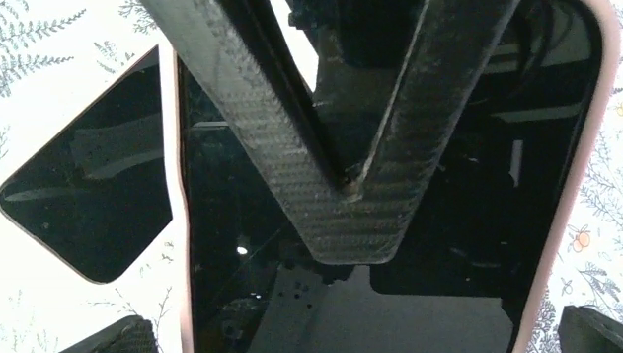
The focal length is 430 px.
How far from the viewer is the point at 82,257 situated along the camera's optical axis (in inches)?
8.42

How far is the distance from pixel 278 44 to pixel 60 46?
0.219m

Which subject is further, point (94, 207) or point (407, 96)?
point (94, 207)

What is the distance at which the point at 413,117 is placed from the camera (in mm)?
64

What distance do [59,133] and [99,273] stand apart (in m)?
0.071

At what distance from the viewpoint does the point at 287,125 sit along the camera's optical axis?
0.067 m

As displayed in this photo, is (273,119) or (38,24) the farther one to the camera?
(38,24)

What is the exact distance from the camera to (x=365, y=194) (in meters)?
0.073

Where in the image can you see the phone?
(426, 340)

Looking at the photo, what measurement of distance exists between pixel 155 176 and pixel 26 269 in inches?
2.98

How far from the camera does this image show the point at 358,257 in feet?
0.266

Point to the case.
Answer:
[564,172]

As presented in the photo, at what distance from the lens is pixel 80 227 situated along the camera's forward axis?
0.216 metres

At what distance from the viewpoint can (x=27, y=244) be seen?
22.1 centimetres

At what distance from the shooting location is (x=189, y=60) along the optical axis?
0.207 ft

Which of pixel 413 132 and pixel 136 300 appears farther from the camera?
pixel 136 300

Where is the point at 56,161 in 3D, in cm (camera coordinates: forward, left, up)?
(21.8, 12.3, 0.7)

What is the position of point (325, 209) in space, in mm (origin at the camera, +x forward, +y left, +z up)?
(76, -3, -6)

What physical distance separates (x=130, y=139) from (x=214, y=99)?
0.580 ft
